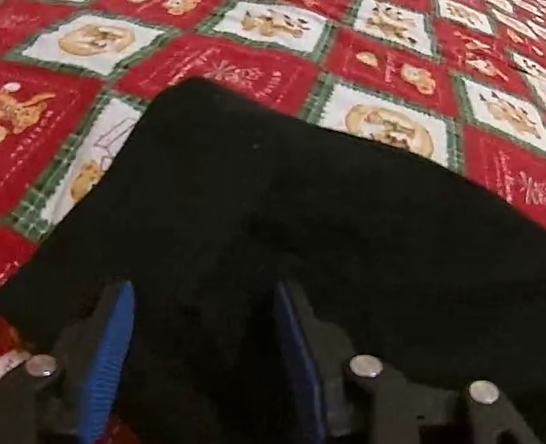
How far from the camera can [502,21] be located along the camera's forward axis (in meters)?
0.486

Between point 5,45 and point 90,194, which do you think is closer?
point 90,194

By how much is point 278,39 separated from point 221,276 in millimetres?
205

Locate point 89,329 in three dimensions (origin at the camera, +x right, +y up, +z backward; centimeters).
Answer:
(-4.2, -2.6, -8.7)

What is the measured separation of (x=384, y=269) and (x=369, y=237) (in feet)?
0.040

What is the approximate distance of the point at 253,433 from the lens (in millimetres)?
102

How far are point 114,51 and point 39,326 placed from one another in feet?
0.612

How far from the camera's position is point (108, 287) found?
0.342ft

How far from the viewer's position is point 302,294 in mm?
110

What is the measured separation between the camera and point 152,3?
29.0 centimetres

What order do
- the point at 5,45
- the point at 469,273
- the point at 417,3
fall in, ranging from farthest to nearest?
the point at 417,3 → the point at 5,45 → the point at 469,273

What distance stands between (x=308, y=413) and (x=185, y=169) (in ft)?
0.308

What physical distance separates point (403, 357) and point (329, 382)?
48mm

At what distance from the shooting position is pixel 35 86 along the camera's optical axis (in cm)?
19.6

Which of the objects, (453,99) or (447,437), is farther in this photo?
(453,99)

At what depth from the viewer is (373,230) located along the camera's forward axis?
13.7 cm

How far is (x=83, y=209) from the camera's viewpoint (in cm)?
13.0

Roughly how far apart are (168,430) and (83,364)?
40mm

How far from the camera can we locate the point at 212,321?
0.385 ft

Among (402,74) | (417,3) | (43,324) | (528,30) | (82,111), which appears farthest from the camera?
(528,30)

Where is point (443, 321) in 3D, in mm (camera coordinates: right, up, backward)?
(57, -33, -125)

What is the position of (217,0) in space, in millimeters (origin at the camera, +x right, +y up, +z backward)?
(-42, 188, -312)
